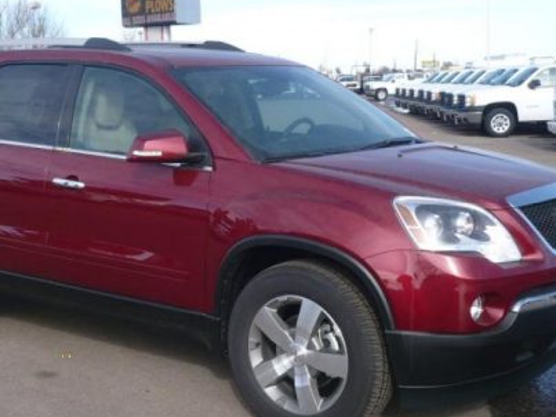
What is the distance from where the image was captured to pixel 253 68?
17.3 feet

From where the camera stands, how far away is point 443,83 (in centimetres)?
3059

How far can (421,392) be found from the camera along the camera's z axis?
3992 millimetres

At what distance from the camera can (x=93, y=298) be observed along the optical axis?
195 inches

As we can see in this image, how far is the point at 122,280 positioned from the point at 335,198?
4.39ft

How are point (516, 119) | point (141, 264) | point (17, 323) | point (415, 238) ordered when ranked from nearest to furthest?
point (415, 238)
point (141, 264)
point (17, 323)
point (516, 119)

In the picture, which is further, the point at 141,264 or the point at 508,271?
the point at 141,264

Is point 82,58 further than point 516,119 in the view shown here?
No

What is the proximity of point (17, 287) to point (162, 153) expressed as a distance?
1.57m

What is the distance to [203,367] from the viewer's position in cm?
524

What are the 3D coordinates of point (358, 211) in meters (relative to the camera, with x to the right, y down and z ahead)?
(0.34, 0.01, 4.01)

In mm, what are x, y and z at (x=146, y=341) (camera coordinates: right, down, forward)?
(-816, 829, 5700)

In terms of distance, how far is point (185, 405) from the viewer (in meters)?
4.67

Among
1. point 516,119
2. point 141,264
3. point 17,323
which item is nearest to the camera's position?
point 141,264

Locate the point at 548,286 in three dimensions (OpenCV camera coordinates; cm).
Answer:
(117, 34, 406)

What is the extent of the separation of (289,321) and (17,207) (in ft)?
6.08

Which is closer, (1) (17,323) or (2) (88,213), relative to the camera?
(2) (88,213)

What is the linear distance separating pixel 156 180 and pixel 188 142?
0.25 metres

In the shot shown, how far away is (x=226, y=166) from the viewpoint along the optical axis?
441 cm

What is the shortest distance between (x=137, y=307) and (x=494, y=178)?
190 cm

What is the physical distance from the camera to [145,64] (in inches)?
193

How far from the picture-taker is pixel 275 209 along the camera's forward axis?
4195 mm

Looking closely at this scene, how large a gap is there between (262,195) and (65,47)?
1902 millimetres
